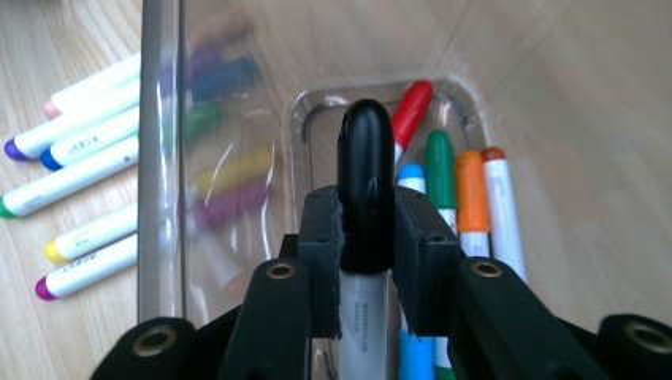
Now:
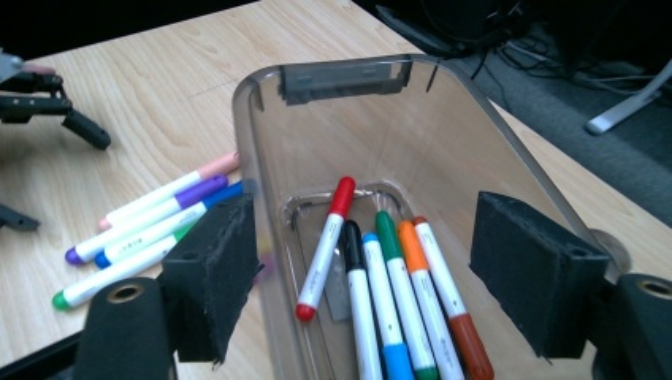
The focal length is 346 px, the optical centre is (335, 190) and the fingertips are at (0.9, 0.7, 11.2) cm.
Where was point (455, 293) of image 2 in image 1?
[521, 273]
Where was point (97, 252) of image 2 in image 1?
[43, 148]
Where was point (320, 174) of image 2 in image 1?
[356, 58]
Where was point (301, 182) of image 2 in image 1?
[326, 68]
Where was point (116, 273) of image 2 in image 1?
[68, 179]
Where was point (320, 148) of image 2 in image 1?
[365, 13]
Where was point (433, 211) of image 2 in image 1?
[518, 136]
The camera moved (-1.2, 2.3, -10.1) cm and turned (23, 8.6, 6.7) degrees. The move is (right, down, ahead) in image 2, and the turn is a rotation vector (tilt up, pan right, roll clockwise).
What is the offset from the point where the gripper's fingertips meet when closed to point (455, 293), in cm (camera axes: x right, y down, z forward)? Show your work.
Match in image 1: (521, 273)
Lens distortion: small
Corrected for the turn = (521, 273) rotated by (-23, -8.6, -6.7) degrees = (503, 407)
Shift in y = 407 − 293 = 114 px
Pixels from centre = 407 − 190 = 217 px
Depth = (focal length × move down − pixels from centre × move ahead) / shift = (346 × 2.3 − 217 × (-10.1)) / 114 = (795.8 − (-2191.7)) / 114 = 2987.5 / 114 = 26.2 cm
Right of the camera ≈ 9.2 cm
Down from the camera ≈ 7.9 cm
Offset = (right, down, depth) − fingertips = (9.2, 7.9, 26.2) − (0.9, 0.7, 11.2) = (8.3, 7.2, 15.0) cm
Between the fingers? no
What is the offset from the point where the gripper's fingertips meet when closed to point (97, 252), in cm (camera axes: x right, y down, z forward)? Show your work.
Match in image 1: (43, 148)
Lens distortion: small
Corrected for the turn = (43, 148) rotated by (-23, -8.6, -6.7) degrees = (-77, 342)
Shift in x = -77 − 97 = -174 px
Pixels from centre = -77 − 335 = -412 px
Depth = (focal length × move right − pixels from centre × move ahead) / shift = (346 × (-1.2) − (-412) × (-10.1)) / (-174) = (-415.2 − 4161.2) / (-174) = -4576.4 / (-174) = 26.3 cm
Right of the camera ≈ -18.3 cm
Down from the camera ≈ 4.8 cm
Offset = (right, down, depth) − fingertips = (-18.3, 4.8, 26.3) − (0.9, 0.7, 11.2) = (-19.2, 4.1, 15.1) cm
Between the fingers? no
